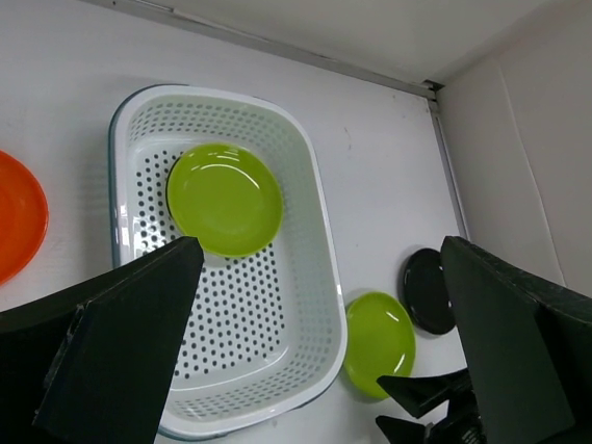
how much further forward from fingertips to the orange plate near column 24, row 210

0.159 metres

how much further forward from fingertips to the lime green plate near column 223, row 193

0.246 metres

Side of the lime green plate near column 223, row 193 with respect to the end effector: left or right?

left

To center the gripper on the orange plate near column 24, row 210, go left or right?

left

